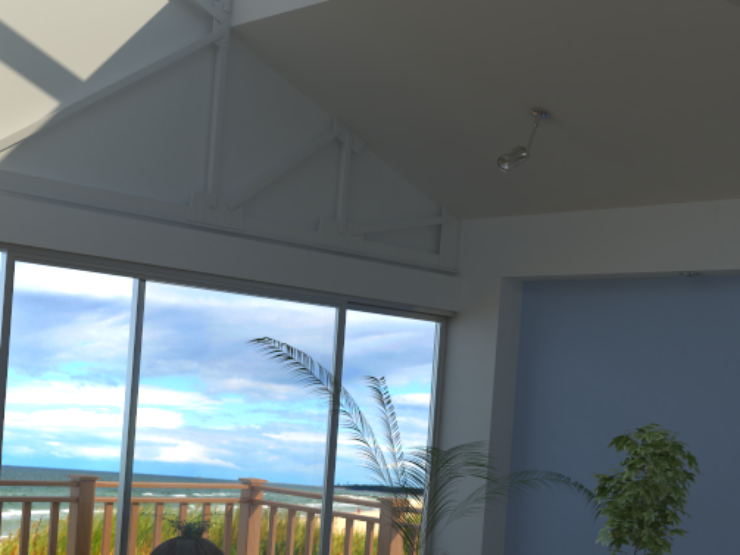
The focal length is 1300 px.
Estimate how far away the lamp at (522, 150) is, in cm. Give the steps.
Edges: (545, 109), (502, 171)
Physical size ≈ 36.6 cm
Size in pixels = sqrt((545 - 502)^2 + (171 - 109)^2) = 75 px
Depth = focal length * physical size / size in pixels = 1300 * 36.6 / 75 = 634.4 cm
